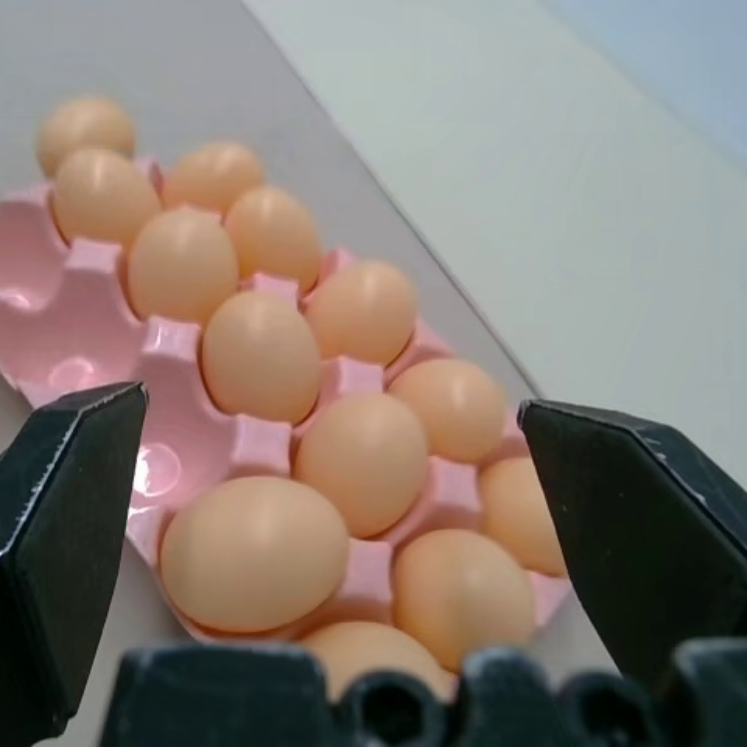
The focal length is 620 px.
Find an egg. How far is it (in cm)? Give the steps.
Position in the image: (256, 551)
Edges: (161, 554), (347, 554)
Span in the image = 347 − 161 = 186 px
Real span ≈ 4.9 cm
Depth = focal length × real span ÷ span in the image = 620 × 4.9 ÷ 186 = 16.3 cm
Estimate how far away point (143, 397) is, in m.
0.10
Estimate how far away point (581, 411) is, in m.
0.09
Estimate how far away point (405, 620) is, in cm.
16.7
